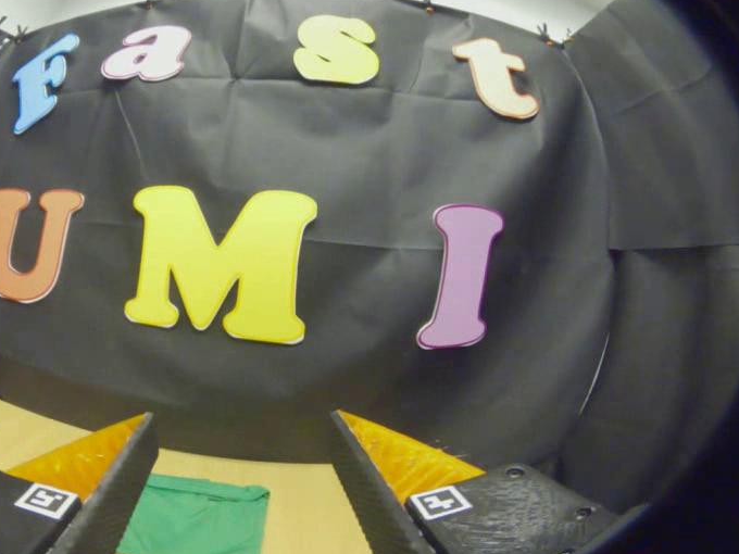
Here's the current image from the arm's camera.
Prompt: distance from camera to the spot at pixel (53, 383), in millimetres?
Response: About 486 millimetres from the camera.

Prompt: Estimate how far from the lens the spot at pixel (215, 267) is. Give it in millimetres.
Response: Roughly 581 millimetres from the viewpoint.

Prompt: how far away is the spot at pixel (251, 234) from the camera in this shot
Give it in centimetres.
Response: About 60.0 centimetres from the camera.

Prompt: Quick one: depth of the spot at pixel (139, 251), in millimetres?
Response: The spot at pixel (139, 251) sits about 551 millimetres away.

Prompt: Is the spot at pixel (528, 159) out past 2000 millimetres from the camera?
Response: No.

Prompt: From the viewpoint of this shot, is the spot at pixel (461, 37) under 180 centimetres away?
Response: Yes.

